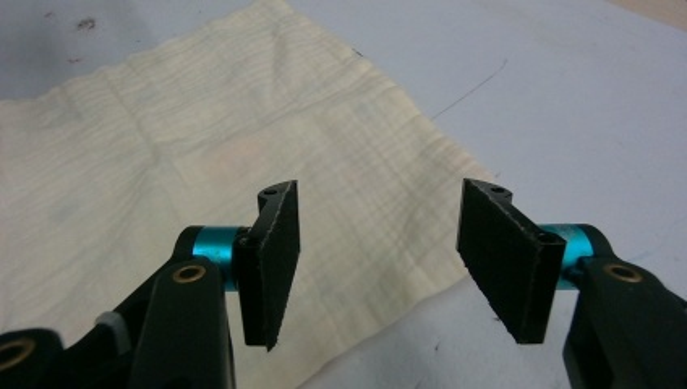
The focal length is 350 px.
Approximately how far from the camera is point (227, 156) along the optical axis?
0.220 meters

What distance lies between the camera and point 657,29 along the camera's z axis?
0.249 metres

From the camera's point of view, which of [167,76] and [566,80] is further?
[167,76]

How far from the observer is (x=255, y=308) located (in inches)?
2.80

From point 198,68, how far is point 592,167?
274 mm

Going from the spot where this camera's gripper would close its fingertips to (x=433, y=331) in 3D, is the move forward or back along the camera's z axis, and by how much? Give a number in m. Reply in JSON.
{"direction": "forward", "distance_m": 0.042}

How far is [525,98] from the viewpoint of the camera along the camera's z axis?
0.225 metres

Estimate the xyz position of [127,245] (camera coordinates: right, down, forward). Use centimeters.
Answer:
(-11.8, 2.8, 19.1)

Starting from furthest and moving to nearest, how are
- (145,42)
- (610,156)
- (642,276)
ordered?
(145,42) → (610,156) → (642,276)

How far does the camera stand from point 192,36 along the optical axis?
29.7cm

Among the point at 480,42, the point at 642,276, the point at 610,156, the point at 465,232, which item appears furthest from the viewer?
the point at 480,42

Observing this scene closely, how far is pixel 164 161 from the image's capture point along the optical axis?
0.730 feet

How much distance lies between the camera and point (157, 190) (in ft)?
0.689

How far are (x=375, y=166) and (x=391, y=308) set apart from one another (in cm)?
8.2

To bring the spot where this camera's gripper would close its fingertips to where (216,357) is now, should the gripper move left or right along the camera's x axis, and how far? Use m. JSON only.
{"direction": "left", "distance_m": 0.026}

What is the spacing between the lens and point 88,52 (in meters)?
0.298

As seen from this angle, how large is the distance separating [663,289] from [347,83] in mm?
215

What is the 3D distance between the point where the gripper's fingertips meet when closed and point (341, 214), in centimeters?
7.9

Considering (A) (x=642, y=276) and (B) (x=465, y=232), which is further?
(B) (x=465, y=232)

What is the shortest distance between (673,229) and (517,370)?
0.108 metres

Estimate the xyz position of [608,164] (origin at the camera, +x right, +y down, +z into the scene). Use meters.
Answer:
(0.147, -0.016, 0.193)

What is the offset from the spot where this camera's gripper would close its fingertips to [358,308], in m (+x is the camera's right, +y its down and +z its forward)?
(-0.002, 0.046, 0.050)

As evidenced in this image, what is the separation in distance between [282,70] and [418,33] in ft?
0.357

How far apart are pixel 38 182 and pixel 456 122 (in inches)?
10.53

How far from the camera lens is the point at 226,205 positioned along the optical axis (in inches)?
7.89

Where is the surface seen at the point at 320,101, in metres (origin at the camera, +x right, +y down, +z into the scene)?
(-0.016, -0.063, 0.240)

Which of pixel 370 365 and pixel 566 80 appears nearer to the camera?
pixel 370 365
